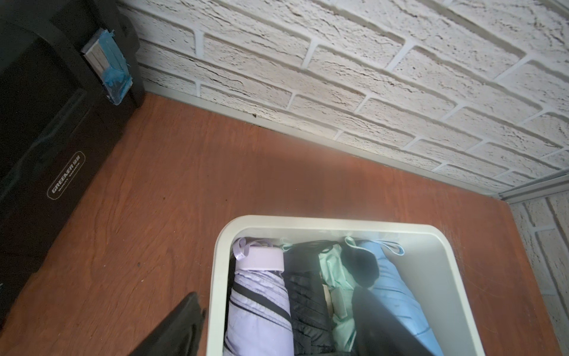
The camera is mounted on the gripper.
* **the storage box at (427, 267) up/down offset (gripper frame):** 132 mm down.
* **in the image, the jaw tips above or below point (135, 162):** Below.
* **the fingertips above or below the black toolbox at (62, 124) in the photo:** Below.
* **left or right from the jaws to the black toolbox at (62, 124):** Left.
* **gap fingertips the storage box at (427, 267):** 275 mm.
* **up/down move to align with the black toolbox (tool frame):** 46 mm up.
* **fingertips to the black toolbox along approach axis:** 148 mm.
